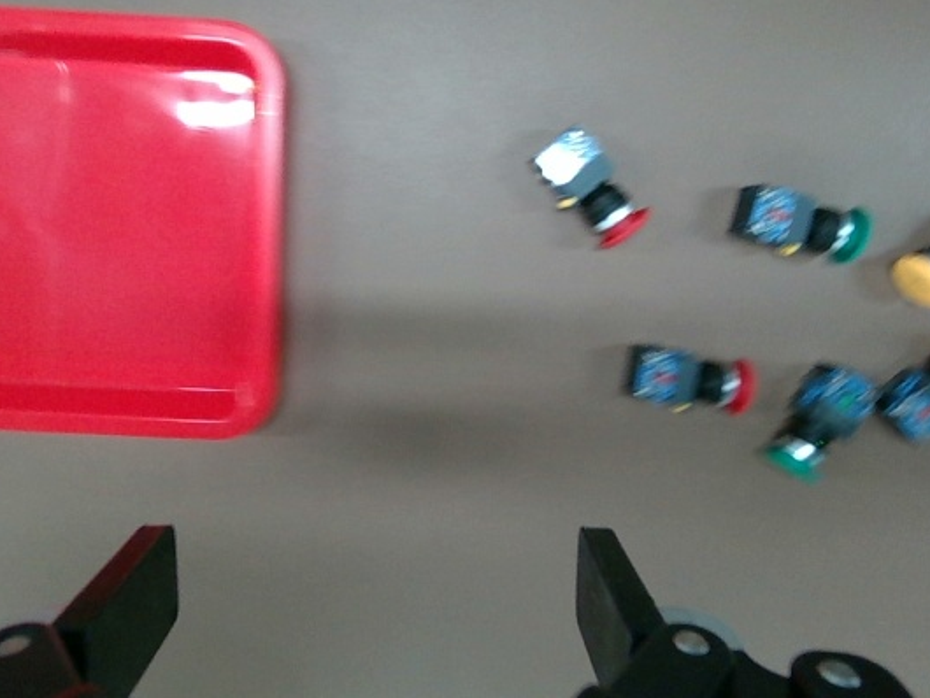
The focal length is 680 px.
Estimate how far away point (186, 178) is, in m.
0.45
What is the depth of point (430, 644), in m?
0.49
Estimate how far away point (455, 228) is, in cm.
45.7
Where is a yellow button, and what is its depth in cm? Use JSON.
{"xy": [916, 276], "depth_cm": 44.9}
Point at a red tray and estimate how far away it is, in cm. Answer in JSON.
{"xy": [71, 172], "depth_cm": 44.3}
